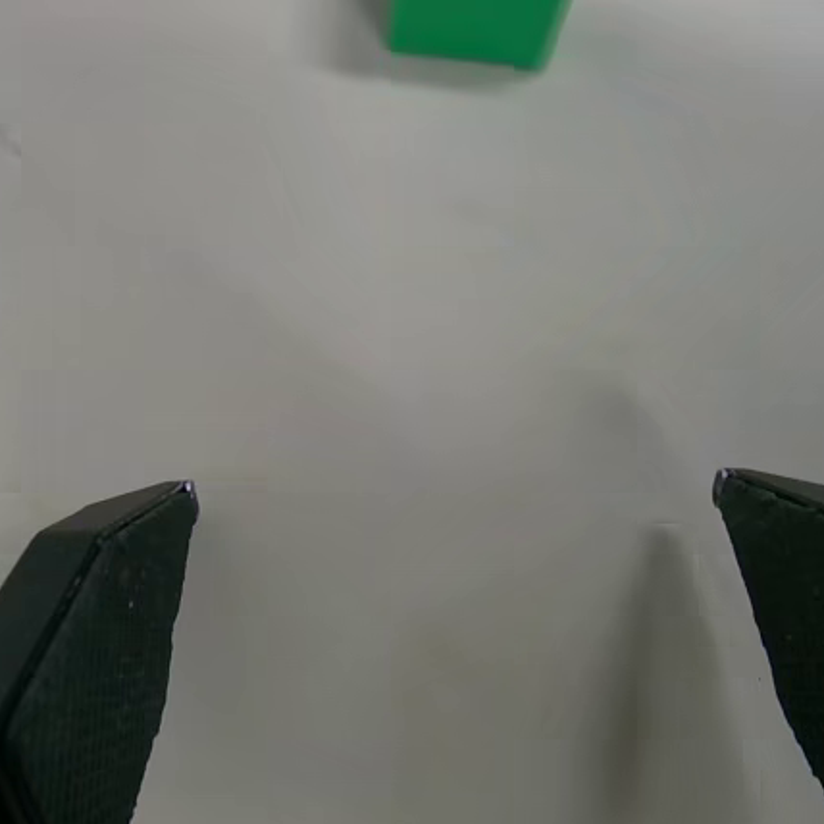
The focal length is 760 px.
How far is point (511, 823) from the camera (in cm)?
8.8
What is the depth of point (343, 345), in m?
0.112
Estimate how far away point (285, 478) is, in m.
0.102
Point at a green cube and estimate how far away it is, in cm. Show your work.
Position in the image: (478, 29)
Edge pixels: (389, 34), (557, 34)
Apparent size = 557 − 389 = 168 px
Physical size ≈ 3.0 cm
Distance from the camera = focal length × physical size ÷ apparent size = 760 × 3.0 ÷ 168 = 13.6 cm
